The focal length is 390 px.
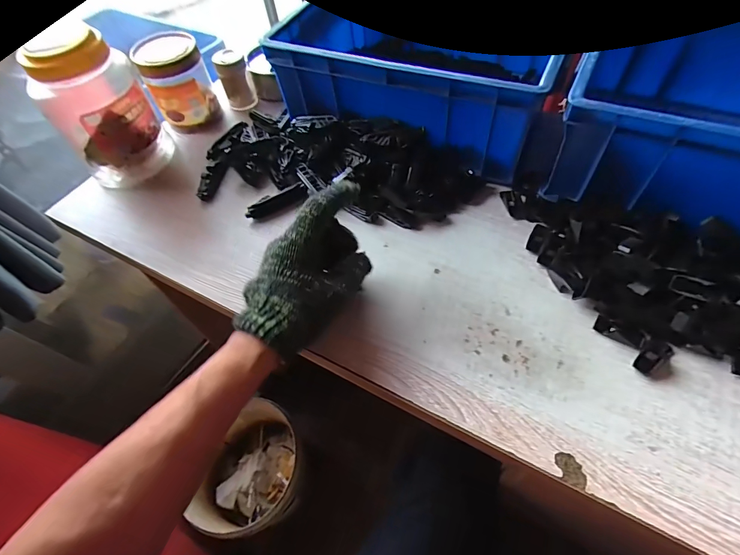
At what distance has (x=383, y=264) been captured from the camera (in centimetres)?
41.8

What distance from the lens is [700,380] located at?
0.331m

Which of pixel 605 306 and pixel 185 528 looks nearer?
pixel 605 306

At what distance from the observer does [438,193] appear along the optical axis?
1.499ft

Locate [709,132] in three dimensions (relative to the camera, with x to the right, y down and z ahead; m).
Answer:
(0.284, -0.122, 0.324)

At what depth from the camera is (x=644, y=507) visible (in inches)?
11.16

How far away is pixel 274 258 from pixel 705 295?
14.96 inches

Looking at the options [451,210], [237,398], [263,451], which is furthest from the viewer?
[263,451]

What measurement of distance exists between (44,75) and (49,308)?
746mm

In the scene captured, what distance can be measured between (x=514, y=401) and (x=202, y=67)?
1.956 ft

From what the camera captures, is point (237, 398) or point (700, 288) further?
point (700, 288)

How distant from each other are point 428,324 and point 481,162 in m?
0.217

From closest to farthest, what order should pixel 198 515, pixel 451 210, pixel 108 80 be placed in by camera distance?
pixel 451 210 < pixel 108 80 < pixel 198 515

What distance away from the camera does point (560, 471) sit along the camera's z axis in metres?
0.301

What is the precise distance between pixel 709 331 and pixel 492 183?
259 millimetres

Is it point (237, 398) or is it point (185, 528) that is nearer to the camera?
point (237, 398)

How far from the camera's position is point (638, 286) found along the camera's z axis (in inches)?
14.30

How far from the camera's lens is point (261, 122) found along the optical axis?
0.536 metres

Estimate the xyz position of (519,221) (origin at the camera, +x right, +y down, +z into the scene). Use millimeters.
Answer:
(171, -64, 443)

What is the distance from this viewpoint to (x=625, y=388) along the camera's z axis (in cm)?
33.1

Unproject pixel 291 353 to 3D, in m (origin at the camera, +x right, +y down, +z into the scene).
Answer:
(-0.066, 0.064, 0.326)

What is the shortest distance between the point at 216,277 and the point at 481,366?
1.019ft

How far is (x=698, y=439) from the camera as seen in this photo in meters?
0.307
